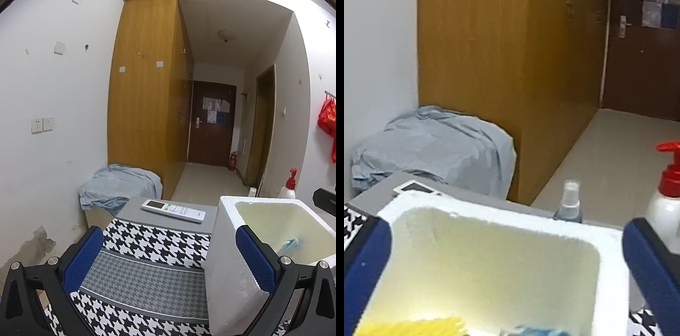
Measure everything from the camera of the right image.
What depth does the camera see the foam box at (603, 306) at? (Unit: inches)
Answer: 6.2 in
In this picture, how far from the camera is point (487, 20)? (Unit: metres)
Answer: 1.285 m
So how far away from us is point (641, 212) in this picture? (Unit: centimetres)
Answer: 181.5 cm
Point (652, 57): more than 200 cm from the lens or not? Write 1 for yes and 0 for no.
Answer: 1
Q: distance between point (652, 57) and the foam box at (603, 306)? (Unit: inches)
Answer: 144.6 in
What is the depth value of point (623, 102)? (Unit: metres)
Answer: 3.582 m
